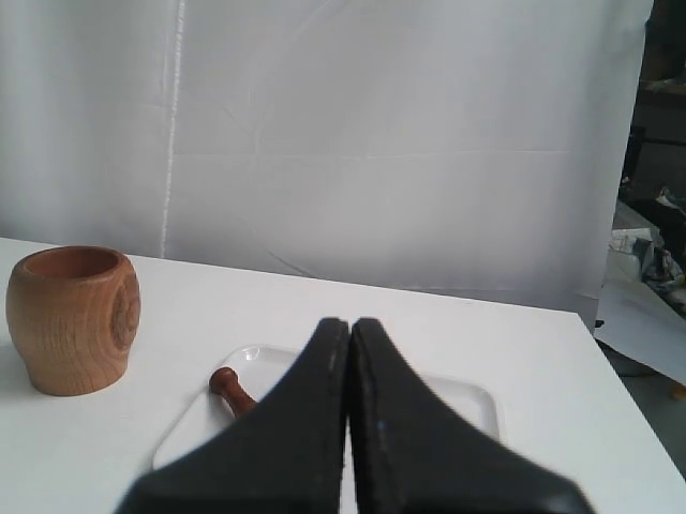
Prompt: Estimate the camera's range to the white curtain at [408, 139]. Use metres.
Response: ~0.772m

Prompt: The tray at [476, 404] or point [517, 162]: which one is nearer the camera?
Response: the tray at [476, 404]

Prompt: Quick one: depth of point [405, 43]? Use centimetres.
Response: ~73.1cm

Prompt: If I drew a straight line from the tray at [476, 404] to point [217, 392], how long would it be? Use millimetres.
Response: ~244mm

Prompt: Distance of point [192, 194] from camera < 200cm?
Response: yep

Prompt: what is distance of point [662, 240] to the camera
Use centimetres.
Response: ~290.2cm

